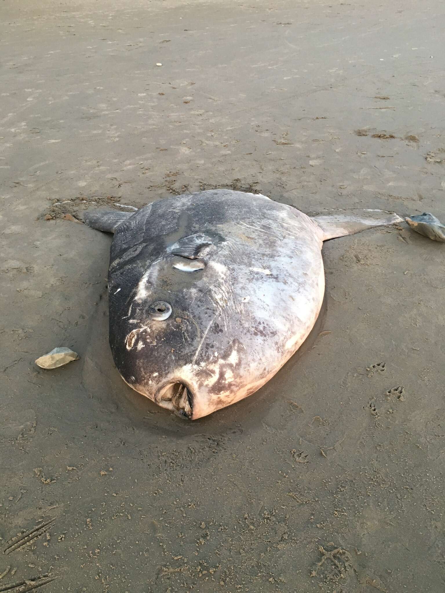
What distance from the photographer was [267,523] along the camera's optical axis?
2135 millimetres

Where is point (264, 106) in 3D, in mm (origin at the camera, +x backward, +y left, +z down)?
(-6566, -650, -2914)

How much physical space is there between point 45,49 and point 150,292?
9323 mm

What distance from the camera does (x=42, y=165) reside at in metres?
5.38

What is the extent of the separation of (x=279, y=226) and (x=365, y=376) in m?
1.25

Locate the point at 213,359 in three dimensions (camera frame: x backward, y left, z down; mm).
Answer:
(-2379, 52, 348)

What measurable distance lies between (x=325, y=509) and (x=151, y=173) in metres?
4.22

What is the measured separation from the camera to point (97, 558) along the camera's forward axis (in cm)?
202

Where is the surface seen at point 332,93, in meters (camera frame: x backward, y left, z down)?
(-6.80, -1.74, -3.21)

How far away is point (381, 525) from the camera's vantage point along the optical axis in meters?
2.10

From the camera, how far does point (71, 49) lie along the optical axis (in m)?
9.30

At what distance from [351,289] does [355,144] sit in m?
2.87

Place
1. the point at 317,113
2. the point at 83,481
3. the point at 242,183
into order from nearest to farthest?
the point at 83,481
the point at 242,183
the point at 317,113

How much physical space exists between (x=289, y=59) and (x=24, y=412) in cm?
802

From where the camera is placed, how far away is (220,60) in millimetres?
8375

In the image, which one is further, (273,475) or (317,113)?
(317,113)

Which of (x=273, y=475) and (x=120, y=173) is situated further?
(x=120, y=173)

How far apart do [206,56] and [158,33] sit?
8.51ft

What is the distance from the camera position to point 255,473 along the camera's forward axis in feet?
7.72

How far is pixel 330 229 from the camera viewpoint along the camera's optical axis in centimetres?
399

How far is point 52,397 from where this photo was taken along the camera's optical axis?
279 cm

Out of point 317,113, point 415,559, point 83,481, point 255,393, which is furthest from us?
point 317,113
